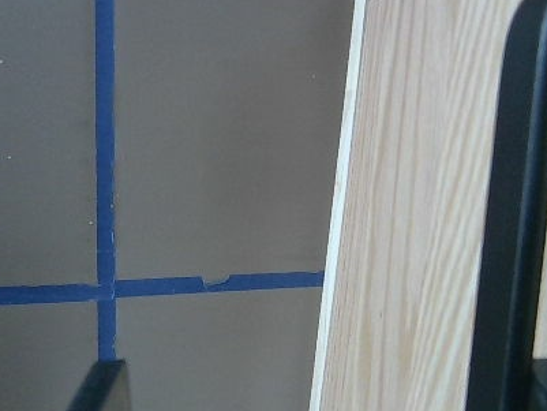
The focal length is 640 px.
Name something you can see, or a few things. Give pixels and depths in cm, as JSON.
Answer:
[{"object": "handle", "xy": [516, 280], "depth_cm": 13.0}]

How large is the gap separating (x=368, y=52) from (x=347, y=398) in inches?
7.54

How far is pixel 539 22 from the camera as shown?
129 millimetres

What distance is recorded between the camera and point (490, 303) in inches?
5.40

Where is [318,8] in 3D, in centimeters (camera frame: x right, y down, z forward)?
(2.6, -11.4, 37.5)

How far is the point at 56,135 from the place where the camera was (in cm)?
33.9

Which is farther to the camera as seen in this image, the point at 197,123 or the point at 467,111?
the point at 197,123

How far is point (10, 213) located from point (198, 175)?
0.335 ft

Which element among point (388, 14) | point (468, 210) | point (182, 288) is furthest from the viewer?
point (182, 288)

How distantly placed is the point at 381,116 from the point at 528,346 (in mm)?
221

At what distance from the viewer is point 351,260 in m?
0.359

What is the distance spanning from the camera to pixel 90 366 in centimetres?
35.8

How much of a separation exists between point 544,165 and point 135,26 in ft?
0.877

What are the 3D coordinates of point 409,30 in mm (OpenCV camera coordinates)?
(67, -86, 316)

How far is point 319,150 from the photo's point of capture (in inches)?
15.11

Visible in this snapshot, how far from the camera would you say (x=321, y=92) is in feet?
1.247

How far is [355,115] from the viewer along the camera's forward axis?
36.9 cm

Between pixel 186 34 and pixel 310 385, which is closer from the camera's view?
pixel 186 34
